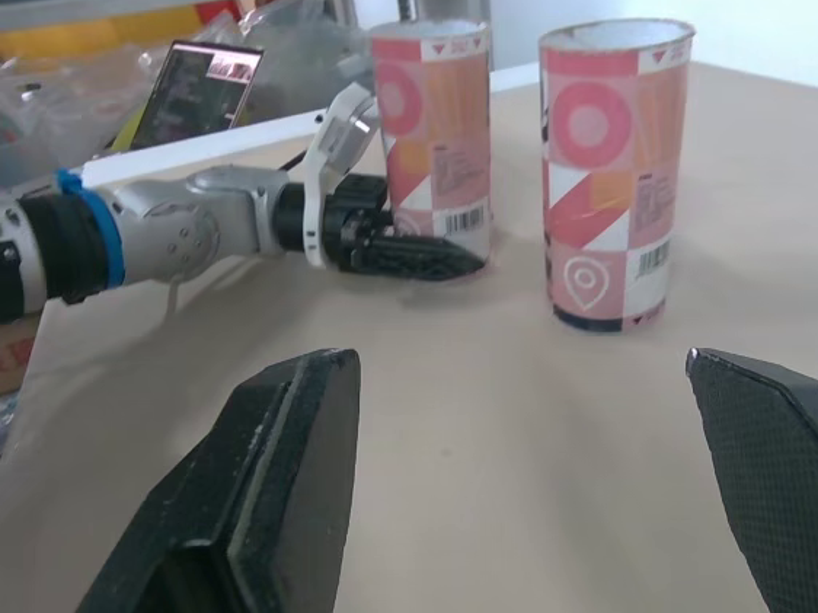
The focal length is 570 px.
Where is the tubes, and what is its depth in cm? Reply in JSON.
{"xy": [612, 168], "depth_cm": 25.8}
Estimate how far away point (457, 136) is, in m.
0.317
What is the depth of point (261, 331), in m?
0.343
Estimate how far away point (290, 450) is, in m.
0.064
